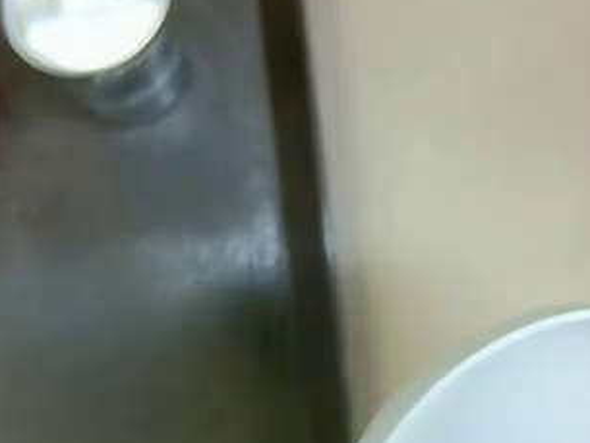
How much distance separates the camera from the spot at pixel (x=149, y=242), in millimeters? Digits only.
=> 318
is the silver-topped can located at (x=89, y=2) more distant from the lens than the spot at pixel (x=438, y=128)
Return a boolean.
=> false
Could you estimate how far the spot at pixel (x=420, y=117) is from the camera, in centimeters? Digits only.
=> 34.3
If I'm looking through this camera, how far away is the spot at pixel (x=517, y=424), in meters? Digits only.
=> 0.145
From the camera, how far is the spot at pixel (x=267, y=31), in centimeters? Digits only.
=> 32.8
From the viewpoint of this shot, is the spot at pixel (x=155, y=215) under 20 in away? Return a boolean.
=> true
